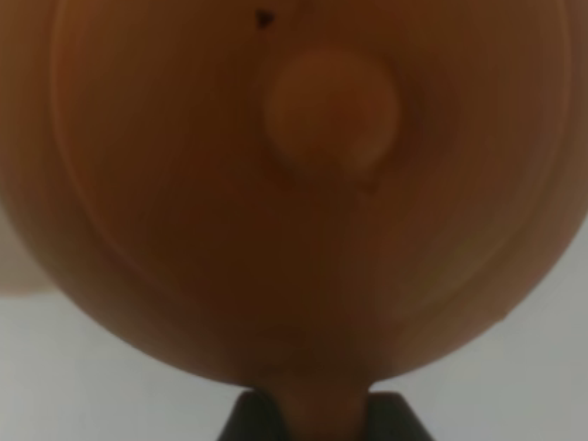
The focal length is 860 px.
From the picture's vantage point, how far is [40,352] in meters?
0.199

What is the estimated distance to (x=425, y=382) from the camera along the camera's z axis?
21.9 cm

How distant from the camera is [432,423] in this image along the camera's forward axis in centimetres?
22.1

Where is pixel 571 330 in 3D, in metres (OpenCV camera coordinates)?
(0.072, 0.028, 0.223)

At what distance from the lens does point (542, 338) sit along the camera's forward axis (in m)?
0.222

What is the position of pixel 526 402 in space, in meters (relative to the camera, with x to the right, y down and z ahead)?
(0.061, 0.047, 0.225)

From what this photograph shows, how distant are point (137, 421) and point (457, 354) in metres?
0.081

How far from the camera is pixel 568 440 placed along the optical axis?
0.230 m

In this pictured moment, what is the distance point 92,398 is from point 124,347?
1.4 centimetres

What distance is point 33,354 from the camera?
0.652 feet

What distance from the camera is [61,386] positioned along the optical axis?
0.202 metres

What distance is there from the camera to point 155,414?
0.682 feet

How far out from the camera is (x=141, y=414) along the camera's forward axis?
0.680 ft

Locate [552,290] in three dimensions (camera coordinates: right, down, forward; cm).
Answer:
(6.6, 1.8, 21.9)
